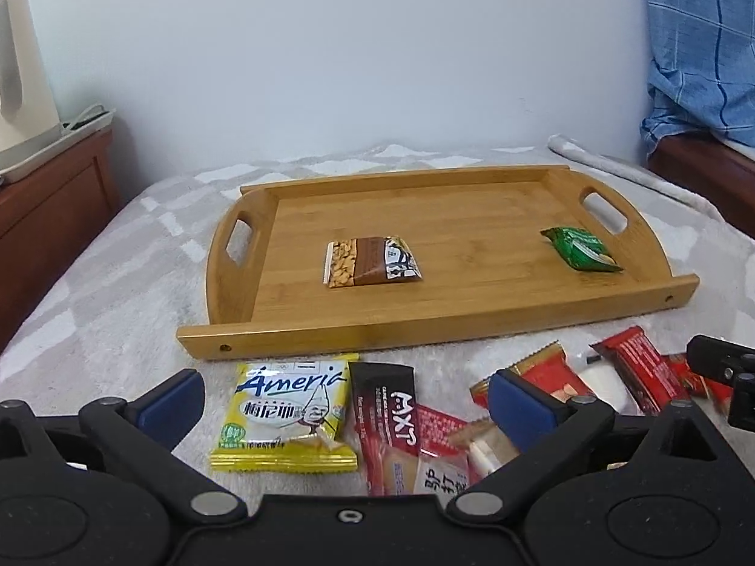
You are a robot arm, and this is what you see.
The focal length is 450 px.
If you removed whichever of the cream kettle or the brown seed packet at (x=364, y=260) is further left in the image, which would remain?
the brown seed packet
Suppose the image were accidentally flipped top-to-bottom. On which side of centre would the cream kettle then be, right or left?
left
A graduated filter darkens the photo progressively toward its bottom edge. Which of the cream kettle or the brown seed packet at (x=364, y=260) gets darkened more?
the brown seed packet
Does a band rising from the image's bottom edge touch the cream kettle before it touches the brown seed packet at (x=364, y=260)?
no
